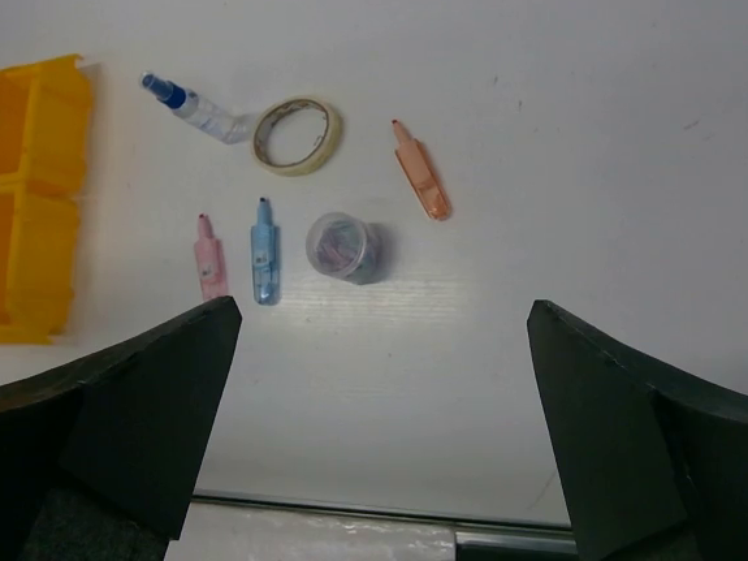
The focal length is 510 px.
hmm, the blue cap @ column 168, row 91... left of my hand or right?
left
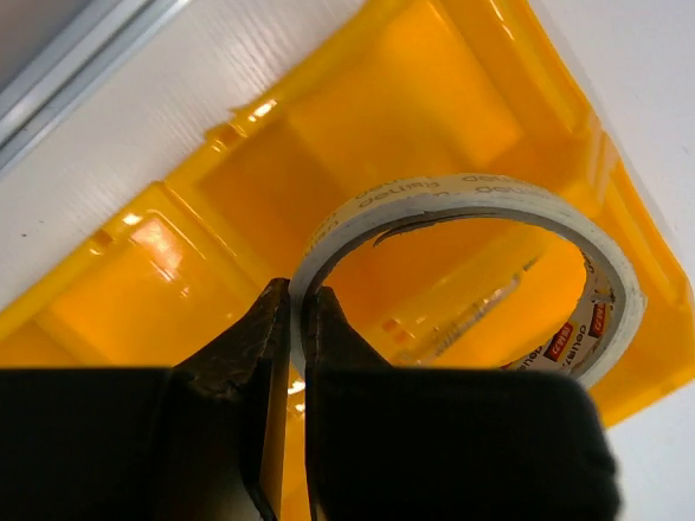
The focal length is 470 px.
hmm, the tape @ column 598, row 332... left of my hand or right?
right
